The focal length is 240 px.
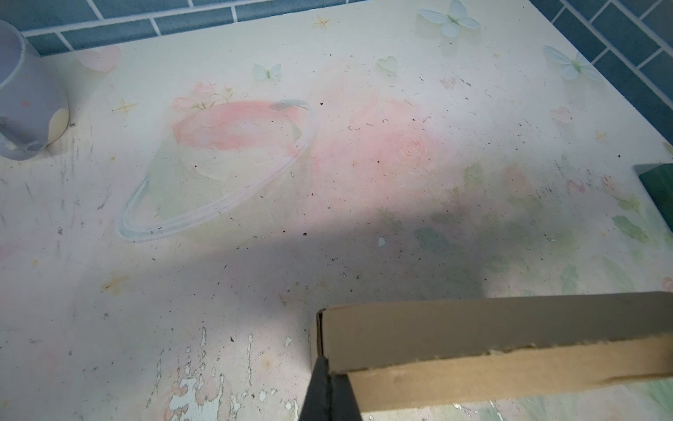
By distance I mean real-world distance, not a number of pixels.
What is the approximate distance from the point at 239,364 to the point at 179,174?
219mm

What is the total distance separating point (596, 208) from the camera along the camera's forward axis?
33.9 centimetres

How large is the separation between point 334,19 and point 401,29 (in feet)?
0.40

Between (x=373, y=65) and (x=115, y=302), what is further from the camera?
(x=373, y=65)

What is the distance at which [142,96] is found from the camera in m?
0.33

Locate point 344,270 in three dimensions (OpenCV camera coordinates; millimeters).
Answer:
(19, 44, 273)

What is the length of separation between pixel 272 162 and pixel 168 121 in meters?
0.15

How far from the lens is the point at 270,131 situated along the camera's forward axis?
0.33 metres

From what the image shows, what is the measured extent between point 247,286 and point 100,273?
15.2cm

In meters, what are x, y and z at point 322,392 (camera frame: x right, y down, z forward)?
(-0.001, 0.048, 0.074)

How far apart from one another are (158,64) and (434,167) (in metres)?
0.42

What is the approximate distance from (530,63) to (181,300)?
2.168ft

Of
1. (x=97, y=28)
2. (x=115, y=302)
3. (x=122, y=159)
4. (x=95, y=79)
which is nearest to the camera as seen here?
(x=115, y=302)

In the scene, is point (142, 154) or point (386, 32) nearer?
point (142, 154)

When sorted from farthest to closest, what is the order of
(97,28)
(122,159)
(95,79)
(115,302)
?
1. (97,28)
2. (95,79)
3. (122,159)
4. (115,302)

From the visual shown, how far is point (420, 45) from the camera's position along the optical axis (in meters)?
0.42

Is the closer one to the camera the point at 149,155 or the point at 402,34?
the point at 149,155

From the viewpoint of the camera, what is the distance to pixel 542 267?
299 millimetres

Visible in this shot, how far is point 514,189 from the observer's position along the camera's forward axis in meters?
0.34

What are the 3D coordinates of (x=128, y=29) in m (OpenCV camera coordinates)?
(-0.311, -0.295, 0.372)

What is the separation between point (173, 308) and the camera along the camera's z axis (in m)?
0.24

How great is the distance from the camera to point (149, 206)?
0.28 m

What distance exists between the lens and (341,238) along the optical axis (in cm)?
28.5
